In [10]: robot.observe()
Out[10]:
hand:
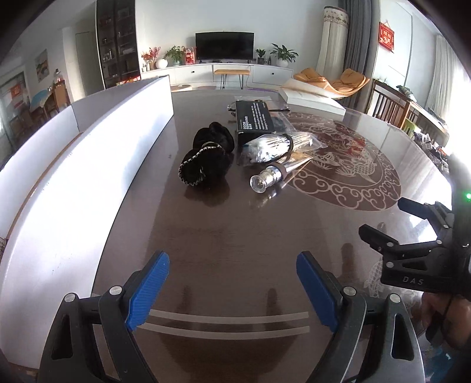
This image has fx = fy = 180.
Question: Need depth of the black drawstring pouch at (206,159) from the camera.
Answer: Approx. 8.0 in

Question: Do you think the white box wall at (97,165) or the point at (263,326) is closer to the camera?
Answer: The point at (263,326)

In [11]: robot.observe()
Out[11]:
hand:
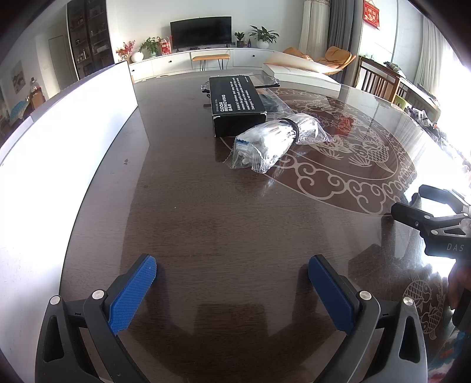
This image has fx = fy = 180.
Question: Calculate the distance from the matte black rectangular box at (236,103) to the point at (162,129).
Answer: Approx. 4.3 in

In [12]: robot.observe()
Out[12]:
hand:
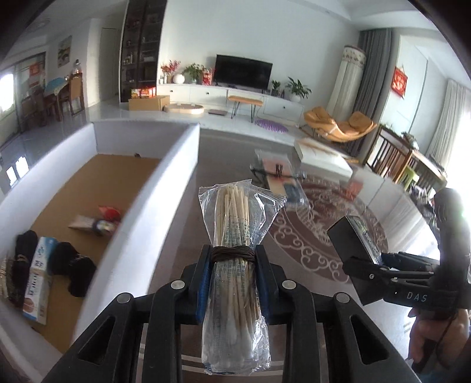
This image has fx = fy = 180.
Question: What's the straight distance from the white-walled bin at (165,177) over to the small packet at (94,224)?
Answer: Approx. 6.2 in

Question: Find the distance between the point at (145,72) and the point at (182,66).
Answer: Approx. 25.3 in

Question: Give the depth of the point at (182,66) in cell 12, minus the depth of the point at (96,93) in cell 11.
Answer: 81.5 in

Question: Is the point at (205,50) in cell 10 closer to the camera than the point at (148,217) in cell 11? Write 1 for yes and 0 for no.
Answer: 0

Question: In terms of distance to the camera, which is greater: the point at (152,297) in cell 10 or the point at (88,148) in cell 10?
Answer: The point at (88,148) in cell 10

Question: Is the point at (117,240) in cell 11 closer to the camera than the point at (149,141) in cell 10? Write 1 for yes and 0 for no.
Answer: 1

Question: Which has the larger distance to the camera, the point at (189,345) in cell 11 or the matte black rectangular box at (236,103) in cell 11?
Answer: The matte black rectangular box at (236,103) in cell 11

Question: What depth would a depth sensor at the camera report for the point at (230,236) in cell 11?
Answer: Approx. 5.2 in

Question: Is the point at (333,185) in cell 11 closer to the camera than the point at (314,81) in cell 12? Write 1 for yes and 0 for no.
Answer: 1

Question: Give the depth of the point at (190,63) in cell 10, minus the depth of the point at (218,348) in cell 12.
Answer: 78.6 in

